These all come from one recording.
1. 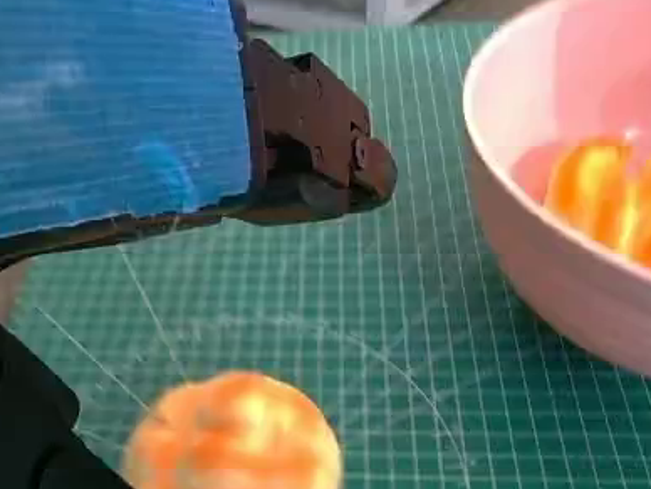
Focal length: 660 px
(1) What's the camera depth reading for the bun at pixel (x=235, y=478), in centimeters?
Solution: about 20.2 cm
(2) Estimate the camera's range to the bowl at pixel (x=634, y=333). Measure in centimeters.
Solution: about 21.1 cm
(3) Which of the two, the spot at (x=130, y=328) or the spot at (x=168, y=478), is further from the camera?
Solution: the spot at (x=130, y=328)
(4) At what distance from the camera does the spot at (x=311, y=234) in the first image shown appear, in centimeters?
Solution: about 34.9 cm
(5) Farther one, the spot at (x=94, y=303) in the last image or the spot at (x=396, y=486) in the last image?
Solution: the spot at (x=94, y=303) in the last image
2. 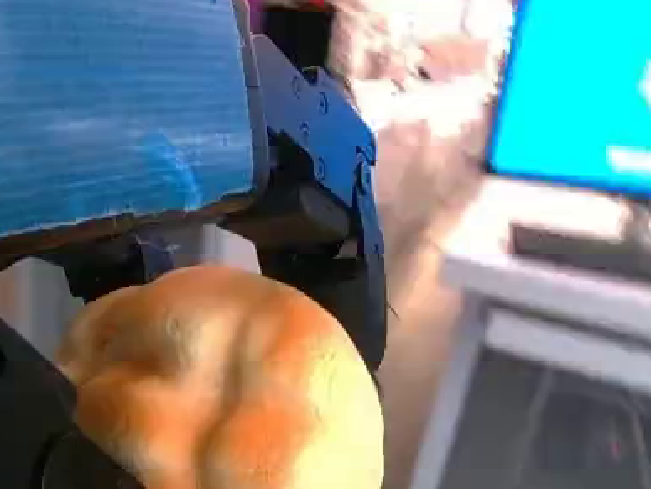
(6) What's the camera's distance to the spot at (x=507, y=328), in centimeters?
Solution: about 99.2 cm
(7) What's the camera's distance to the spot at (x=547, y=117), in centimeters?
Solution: about 106.4 cm
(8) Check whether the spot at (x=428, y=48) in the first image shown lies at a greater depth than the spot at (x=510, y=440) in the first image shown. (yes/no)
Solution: yes
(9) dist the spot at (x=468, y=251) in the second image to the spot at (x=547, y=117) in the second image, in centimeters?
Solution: about 24.2 cm
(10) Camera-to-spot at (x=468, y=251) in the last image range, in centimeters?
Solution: about 101.6 cm
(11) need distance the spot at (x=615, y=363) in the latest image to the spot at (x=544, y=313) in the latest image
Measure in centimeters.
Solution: about 11.4 cm
